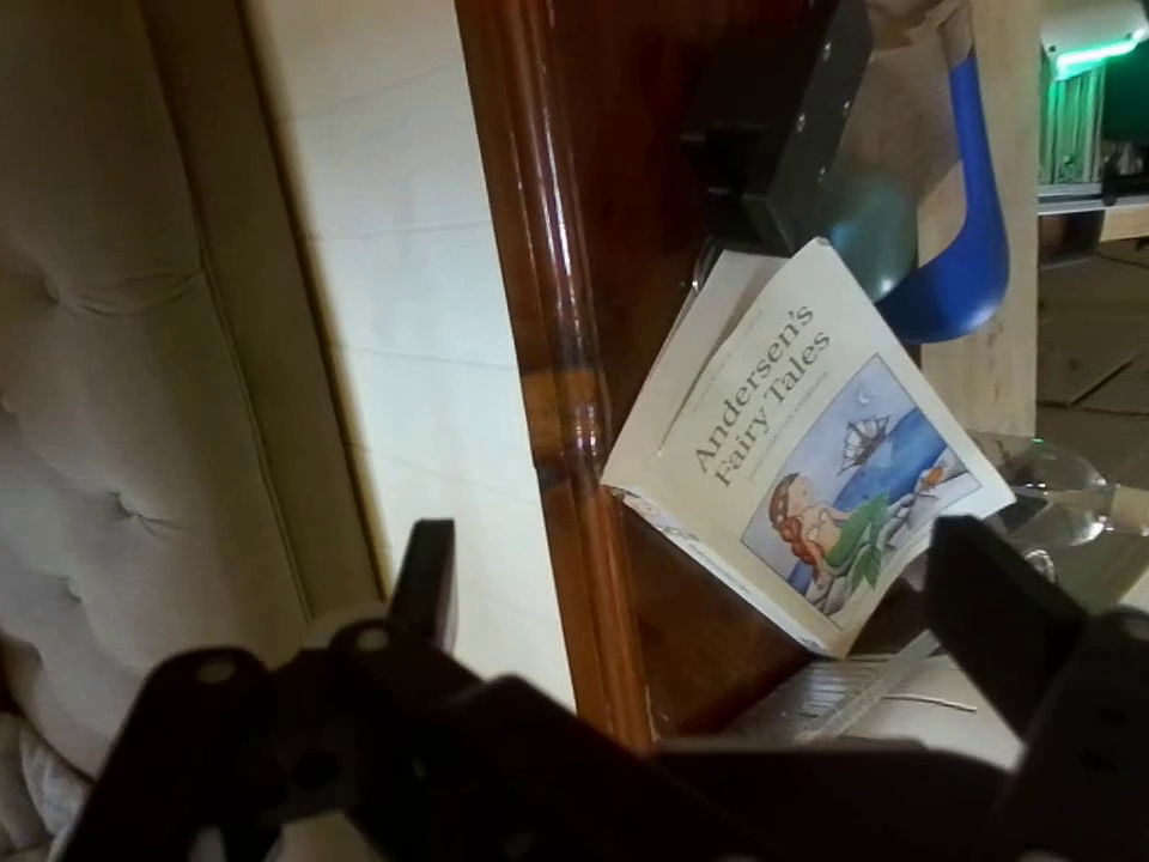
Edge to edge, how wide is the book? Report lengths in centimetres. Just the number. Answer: 13.6
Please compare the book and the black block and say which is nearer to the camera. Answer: black block
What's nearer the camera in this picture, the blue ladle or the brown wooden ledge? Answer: brown wooden ledge
